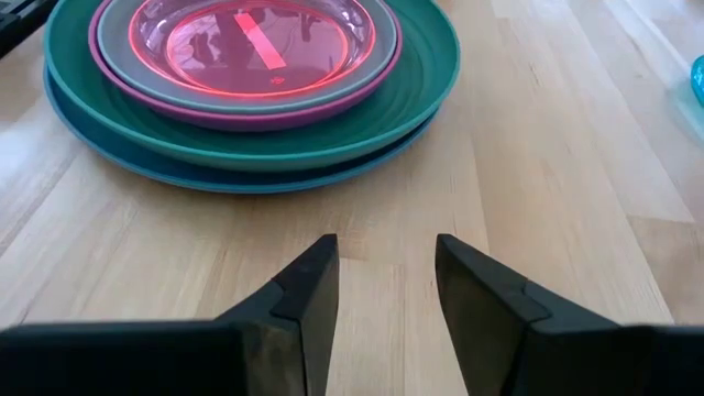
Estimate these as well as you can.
Q: What distance separates the point at x=537, y=197 from the camera? (in cm) Tell me briefly.
A: It's roughly 21.8 centimetres from the lens.
Q: What's the depth to the point at x=575, y=127? (in cm) Tell me briefly.
A: Approximately 26.4 centimetres.
Q: From the camera, how far is the point at x=220, y=285? (in cm) Tell me briefly.
A: That's 16.4 centimetres.
Q: hey which is further back, the point at x=440, y=183 or the point at x=547, y=105
Tell me briefly.
A: The point at x=547, y=105, I'd say.
Q: How far is the point at x=347, y=366 from me, looking through this camera? (in cm) Tell me briefly.
A: Close to 14.9 centimetres.
